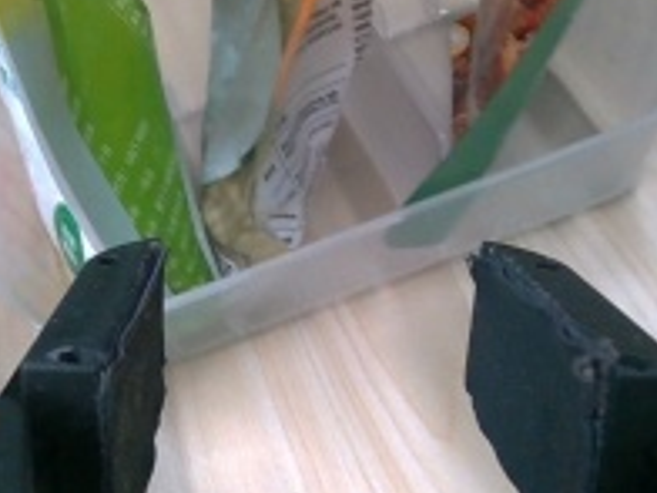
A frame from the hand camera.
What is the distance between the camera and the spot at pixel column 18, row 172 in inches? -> The spot at pixel column 18, row 172 sits about 10.6 inches away.
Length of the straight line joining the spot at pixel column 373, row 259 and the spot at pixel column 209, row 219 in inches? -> I get 2.3 inches.
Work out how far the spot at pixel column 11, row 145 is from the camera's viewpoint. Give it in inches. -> That's 10.7 inches.
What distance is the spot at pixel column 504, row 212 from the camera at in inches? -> Looks like 9.9 inches.
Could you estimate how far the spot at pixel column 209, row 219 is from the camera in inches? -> Its depth is about 10.0 inches.
